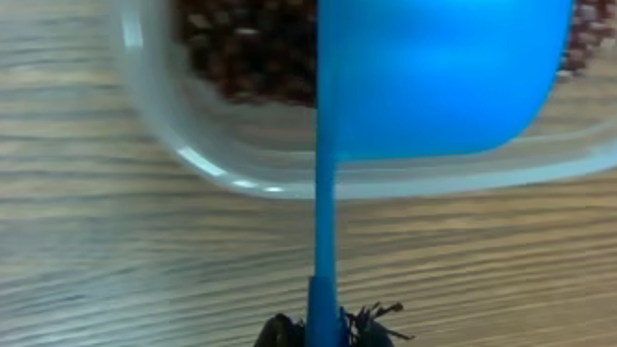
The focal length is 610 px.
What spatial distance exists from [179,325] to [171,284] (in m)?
0.018

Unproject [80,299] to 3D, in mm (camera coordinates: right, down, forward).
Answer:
(-82, 45, 226)

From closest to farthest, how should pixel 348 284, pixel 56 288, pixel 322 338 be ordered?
pixel 322 338 < pixel 56 288 < pixel 348 284

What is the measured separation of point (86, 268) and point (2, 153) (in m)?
0.050

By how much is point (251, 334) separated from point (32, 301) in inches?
3.21

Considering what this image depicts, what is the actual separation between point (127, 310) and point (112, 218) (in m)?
0.038

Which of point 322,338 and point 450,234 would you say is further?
point 450,234

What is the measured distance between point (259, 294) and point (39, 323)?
7.9cm

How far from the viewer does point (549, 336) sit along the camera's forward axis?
283 millimetres

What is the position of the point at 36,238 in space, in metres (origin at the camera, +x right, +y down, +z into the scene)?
(-0.094, 0.022, 0.215)

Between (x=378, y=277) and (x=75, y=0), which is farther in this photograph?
(x=378, y=277)

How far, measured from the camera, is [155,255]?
22.6cm

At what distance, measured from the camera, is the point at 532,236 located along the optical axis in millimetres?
261

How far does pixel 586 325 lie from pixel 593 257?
3.7 centimetres

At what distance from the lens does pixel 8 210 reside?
0.687 feet

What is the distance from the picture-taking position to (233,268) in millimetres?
235

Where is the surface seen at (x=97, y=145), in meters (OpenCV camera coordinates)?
(-0.071, -0.010, 0.208)

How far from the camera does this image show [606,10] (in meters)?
0.182

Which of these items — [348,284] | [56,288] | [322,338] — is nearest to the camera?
[322,338]

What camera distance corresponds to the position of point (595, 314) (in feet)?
0.933

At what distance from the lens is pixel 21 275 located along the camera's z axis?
0.218m

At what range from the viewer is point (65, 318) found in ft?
0.746

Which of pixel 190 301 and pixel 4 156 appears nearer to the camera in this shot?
pixel 4 156
